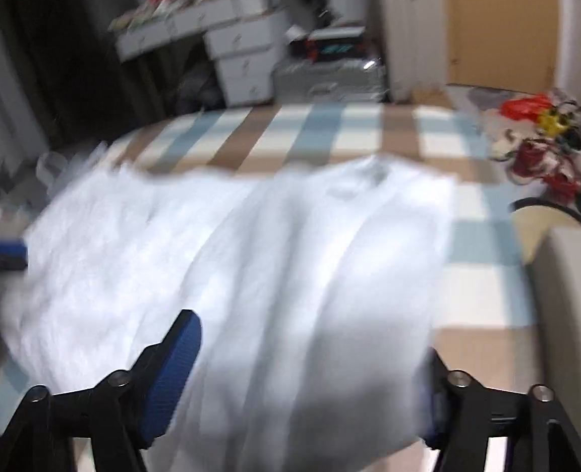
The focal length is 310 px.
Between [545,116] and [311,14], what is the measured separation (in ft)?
4.547

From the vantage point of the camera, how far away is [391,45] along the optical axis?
4.078ft

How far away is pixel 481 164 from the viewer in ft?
1.164

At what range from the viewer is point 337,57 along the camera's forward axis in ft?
3.790

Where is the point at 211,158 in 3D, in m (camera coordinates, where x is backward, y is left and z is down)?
(-0.487, 0.129, -0.127)

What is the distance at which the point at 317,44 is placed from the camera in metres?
1.130

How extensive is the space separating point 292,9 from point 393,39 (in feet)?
2.204

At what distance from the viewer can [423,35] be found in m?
1.167

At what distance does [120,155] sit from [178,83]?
141.5 cm

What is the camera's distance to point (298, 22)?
5.055 ft

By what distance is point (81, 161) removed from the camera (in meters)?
1.069

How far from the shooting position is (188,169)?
0.478 metres

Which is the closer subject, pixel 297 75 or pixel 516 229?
pixel 516 229

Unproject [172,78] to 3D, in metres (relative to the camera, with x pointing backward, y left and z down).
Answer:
(-1.899, 0.833, -1.109)

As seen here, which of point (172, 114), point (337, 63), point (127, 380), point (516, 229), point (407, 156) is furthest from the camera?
point (172, 114)

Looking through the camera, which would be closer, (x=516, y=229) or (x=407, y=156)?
(x=516, y=229)

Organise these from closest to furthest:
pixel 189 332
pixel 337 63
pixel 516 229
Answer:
pixel 189 332 → pixel 516 229 → pixel 337 63

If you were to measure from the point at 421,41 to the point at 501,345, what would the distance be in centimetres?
150.0

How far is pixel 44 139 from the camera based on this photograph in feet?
6.852

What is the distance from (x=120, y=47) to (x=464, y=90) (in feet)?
6.914

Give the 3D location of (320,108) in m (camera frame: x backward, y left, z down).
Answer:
(-0.550, -0.055, -0.239)

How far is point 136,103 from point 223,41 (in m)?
0.772
